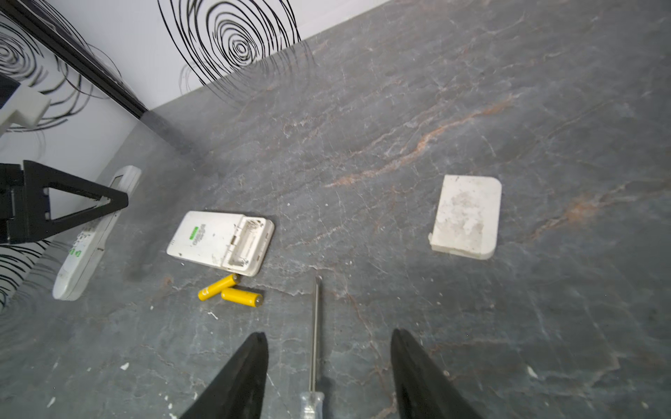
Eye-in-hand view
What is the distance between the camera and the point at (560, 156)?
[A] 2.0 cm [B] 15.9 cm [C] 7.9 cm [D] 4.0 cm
[B] 15.9 cm
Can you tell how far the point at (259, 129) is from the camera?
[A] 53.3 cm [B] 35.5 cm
[B] 35.5 cm
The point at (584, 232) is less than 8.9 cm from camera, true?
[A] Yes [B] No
[B] No
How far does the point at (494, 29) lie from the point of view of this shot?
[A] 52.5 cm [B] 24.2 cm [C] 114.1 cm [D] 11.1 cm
[B] 24.2 cm
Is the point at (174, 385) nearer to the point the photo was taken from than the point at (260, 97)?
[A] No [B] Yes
[B] Yes
